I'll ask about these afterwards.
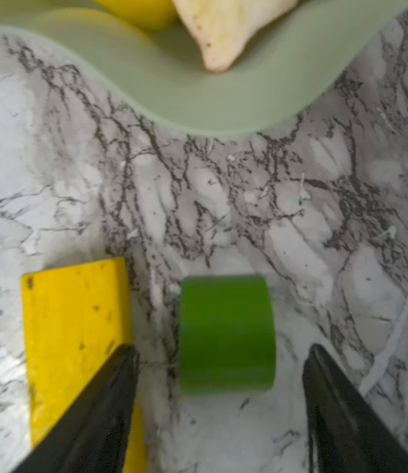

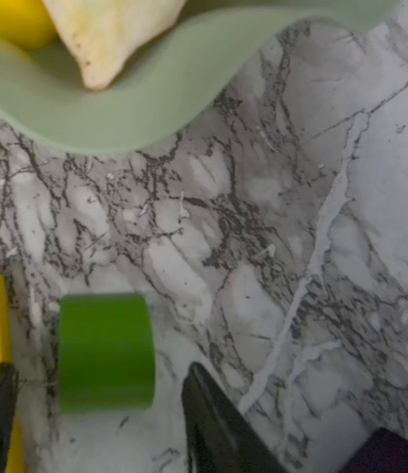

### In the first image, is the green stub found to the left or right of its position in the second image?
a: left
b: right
b

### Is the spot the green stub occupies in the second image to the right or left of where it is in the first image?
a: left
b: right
a

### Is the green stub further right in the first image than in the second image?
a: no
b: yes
b

